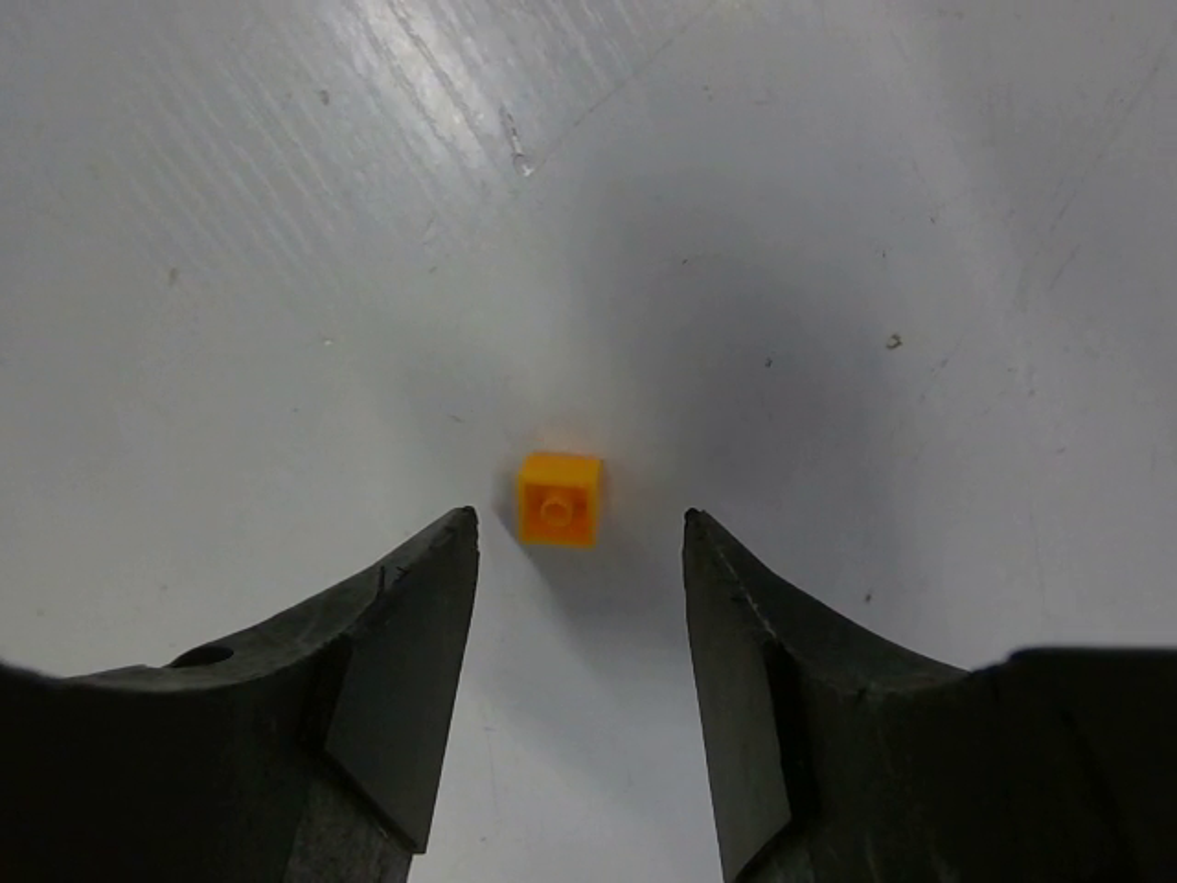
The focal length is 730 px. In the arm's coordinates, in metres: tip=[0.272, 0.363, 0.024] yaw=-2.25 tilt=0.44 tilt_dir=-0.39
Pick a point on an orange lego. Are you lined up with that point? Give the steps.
Orange lego: pixel (558, 482)
Where the gripper would land: (578, 524)
Offset right in the image ~ -0.004 m
Offset up in the image ~ 0.010 m
Image right, in the arm's axes = (cos(yaw), sin(yaw)) = (cos(-2.25), sin(-2.25)) = (-0.628, -0.778)
Image up, in the arm's axes = (-sin(yaw), cos(yaw)) = (0.778, -0.628)
Move = offset right * image right + offset up * image up = -0.004 * (-0.628, -0.778) + 0.010 * (0.778, -0.628) = (0.010, -0.003) m
Goal = tip + move = (0.272, 0.363) + (0.010, -0.003) = (0.282, 0.360) m
Length of the move = sqrt(0.010**2 + (-0.003)**2) = 0.010 m
Lined up (within 0.02 m)? 0.010 < 0.02, so yes
